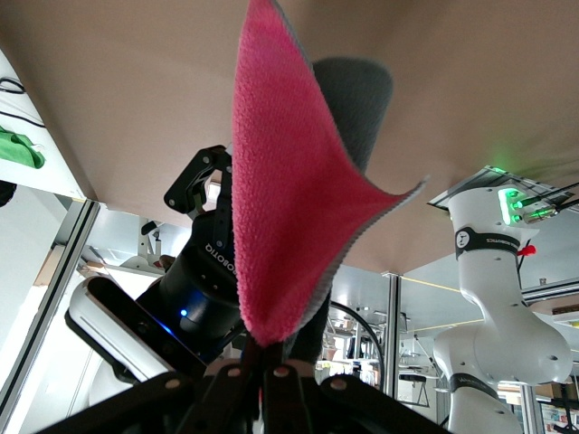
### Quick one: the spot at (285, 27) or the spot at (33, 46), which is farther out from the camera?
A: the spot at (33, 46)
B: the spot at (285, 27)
A

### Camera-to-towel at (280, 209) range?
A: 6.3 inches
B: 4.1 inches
A

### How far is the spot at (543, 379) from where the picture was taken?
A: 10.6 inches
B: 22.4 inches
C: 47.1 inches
B

